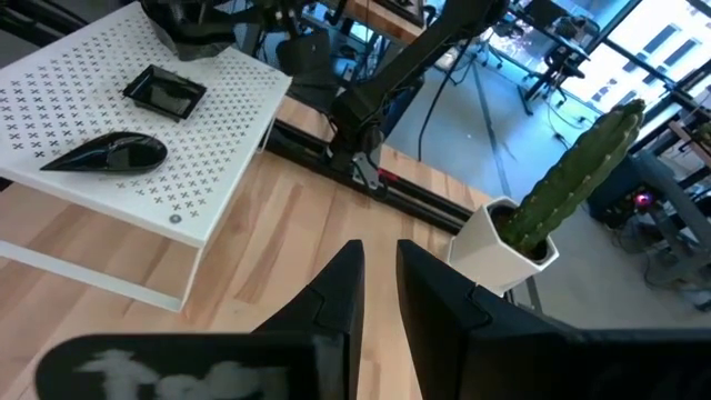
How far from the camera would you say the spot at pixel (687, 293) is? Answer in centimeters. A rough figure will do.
295
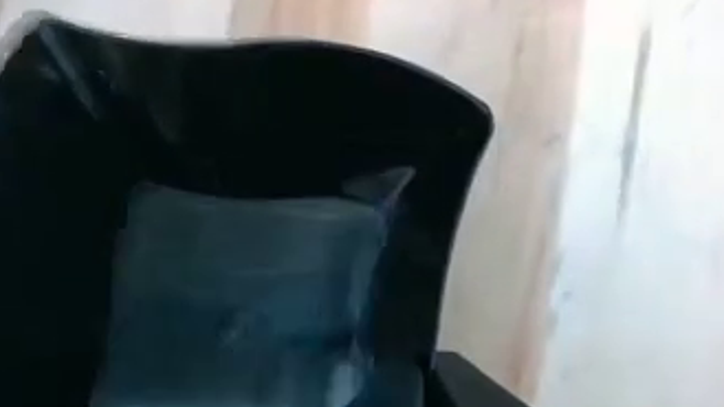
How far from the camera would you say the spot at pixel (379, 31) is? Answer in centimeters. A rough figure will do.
15
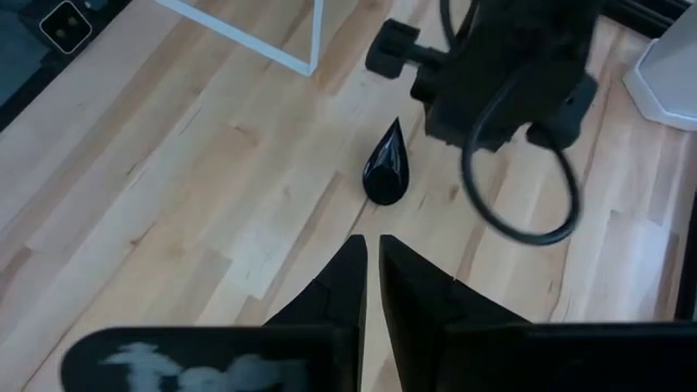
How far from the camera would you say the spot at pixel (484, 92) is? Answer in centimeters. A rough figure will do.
22
